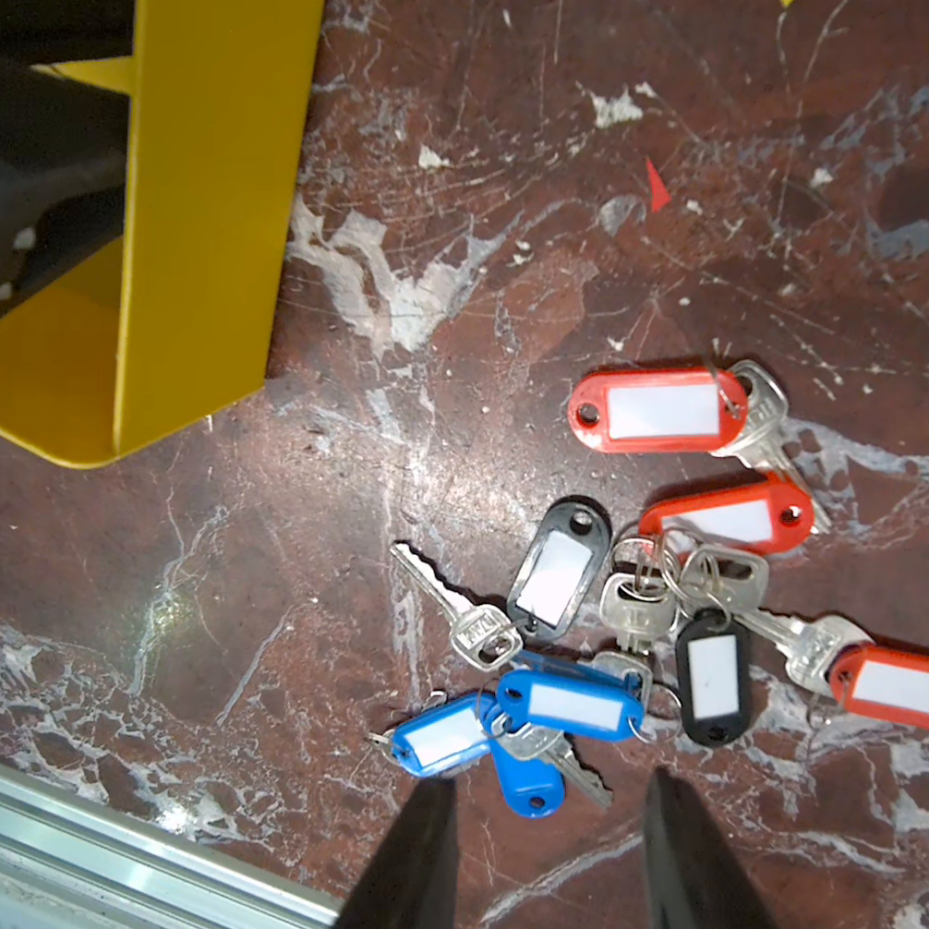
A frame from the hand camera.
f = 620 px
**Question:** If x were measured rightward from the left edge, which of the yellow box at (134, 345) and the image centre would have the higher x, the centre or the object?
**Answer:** The centre.

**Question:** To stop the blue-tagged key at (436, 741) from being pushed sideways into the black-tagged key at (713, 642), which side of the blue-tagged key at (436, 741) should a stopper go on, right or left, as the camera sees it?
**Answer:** Right.

